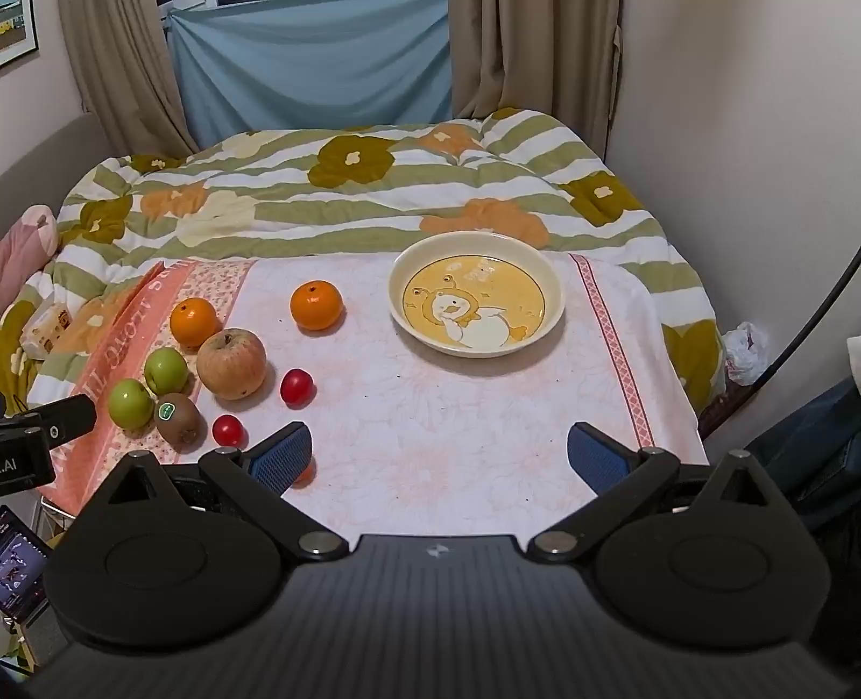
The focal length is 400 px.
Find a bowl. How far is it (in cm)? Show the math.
Pixel: (467, 292)
Endpoints: (388, 294), (563, 294)
Size in pixels = 563 - 388 = 175 px
Real size ~ 19.5 cm
Depth = focal length * real size / size in pixels = 400 * 19.5 / 175 = 44.6 cm
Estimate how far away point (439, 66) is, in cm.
134.3
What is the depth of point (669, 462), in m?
0.074
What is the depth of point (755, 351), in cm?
72.2
